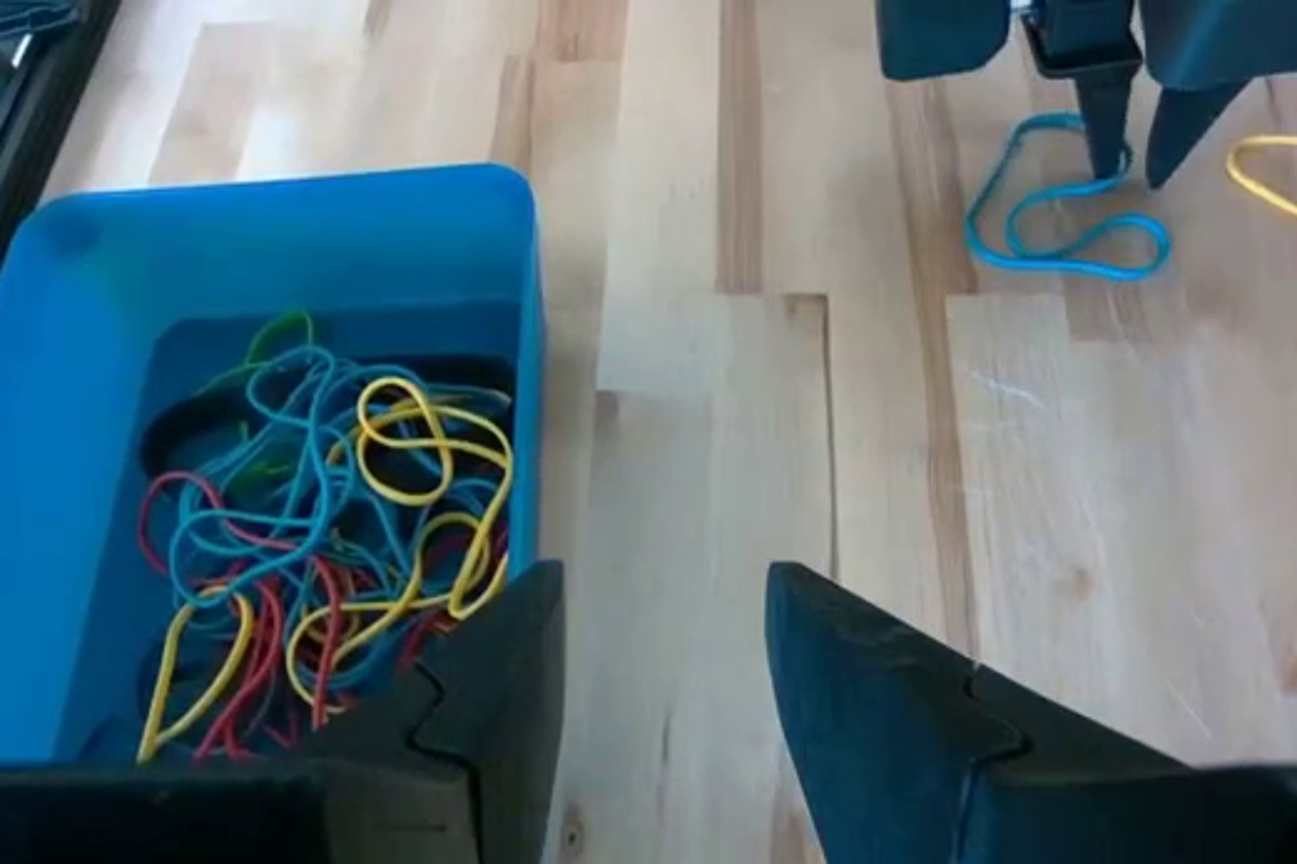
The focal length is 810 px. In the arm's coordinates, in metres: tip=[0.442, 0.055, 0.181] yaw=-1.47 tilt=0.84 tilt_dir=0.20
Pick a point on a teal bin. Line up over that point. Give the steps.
Teal bin: at (88, 324)
Where the gripper would land: (685, 761)
Error right in the picture ≈ -0.220 m
Error up in the picture ≈ 0.154 m
Picture right, in the arm's axes = (cos(yaw), sin(yaw)) = (cos(-1.47), sin(-1.47)) = (0.101, -0.995)
Picture up, in the arm's axes = (-sin(yaw), cos(yaw)) = (0.995, 0.101)
Move = error right × picture right + error up × picture up = -0.220 × (0.101, -0.995) + 0.154 × (0.995, 0.101) = (0.131, 0.234) m
New position = tip + move = (0.442, 0.055) + (0.131, 0.234) = (0.573, 0.289) m
Length of the move = √(0.131² + 0.234²) = 0.268 m
Lined up before the move (within 0.02 m)? 0.268 ≥ 0.02, so no
